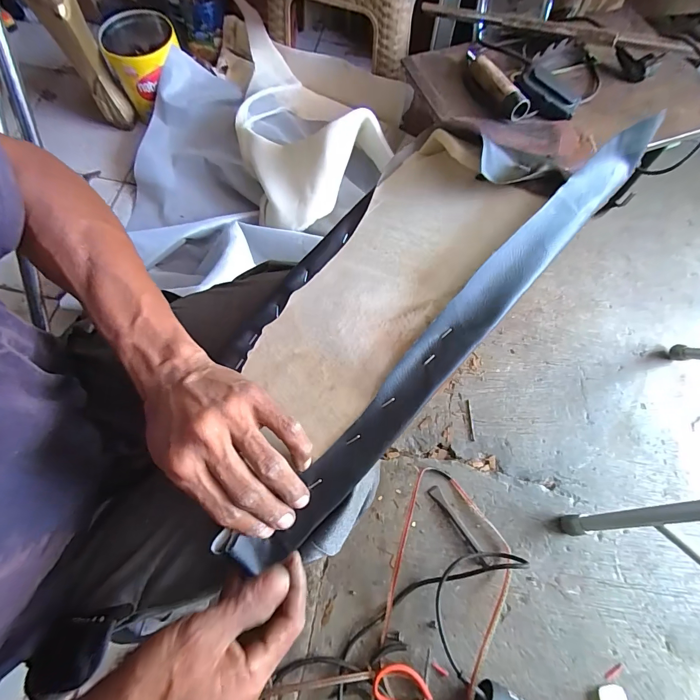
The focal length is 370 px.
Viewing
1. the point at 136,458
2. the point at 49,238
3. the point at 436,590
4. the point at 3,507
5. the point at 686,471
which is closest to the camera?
the point at 3,507

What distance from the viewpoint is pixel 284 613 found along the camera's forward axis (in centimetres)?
26.5

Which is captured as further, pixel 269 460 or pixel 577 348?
pixel 577 348

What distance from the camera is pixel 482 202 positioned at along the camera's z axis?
0.323 meters

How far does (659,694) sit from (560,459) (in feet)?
1.096

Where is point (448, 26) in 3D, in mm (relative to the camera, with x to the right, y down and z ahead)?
(221, -728, 835)

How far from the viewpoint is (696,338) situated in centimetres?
73.5

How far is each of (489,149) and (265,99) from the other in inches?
25.27

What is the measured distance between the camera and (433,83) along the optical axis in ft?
2.141

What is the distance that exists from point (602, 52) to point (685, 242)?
0.437m

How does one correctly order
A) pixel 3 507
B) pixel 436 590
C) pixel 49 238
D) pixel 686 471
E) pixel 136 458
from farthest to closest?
1. pixel 686 471
2. pixel 436 590
3. pixel 136 458
4. pixel 49 238
5. pixel 3 507

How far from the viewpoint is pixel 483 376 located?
0.704 metres

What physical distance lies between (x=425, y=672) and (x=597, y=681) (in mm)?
252

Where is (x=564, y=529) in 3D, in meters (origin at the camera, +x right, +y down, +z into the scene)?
(0.347, 0.289, 0.598)

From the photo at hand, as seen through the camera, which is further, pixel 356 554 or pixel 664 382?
pixel 664 382

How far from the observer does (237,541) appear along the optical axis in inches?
10.79

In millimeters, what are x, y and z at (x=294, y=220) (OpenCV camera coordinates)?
(-103, -239, 684)

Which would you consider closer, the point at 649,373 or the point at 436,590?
the point at 436,590

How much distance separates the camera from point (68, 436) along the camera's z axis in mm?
329

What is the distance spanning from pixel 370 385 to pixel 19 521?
25.3 centimetres

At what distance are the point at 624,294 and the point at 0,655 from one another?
1.053 m

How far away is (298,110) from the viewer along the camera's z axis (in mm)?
808

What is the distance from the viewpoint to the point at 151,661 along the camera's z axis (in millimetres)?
228
